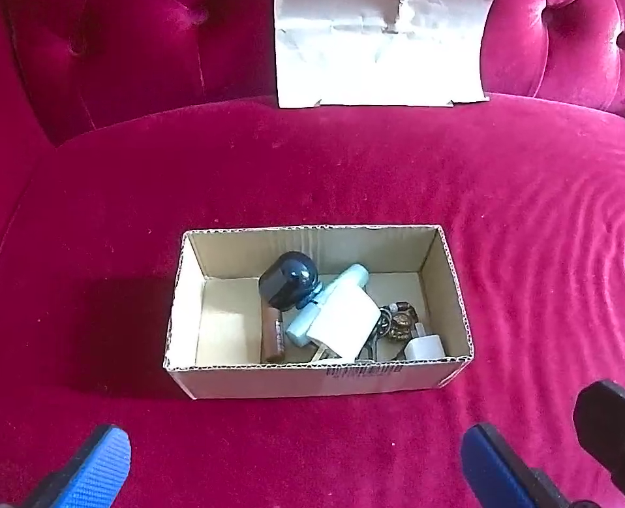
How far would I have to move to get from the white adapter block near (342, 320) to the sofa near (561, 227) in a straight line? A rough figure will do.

31 centimetres

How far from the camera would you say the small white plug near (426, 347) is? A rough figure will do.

30 centimetres

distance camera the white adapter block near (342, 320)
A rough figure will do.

30 centimetres

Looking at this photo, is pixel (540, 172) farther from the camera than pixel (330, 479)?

yes

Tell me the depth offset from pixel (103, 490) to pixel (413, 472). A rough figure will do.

19 centimetres

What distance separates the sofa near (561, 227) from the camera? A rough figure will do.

41 centimetres

